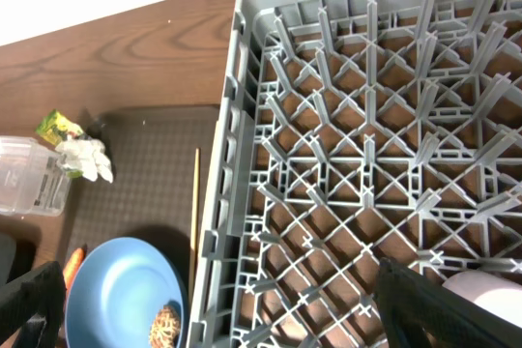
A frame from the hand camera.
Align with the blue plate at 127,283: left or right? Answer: left
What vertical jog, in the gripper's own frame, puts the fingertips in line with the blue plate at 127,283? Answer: 11.2 inches down
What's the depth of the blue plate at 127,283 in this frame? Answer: 19.0 inches
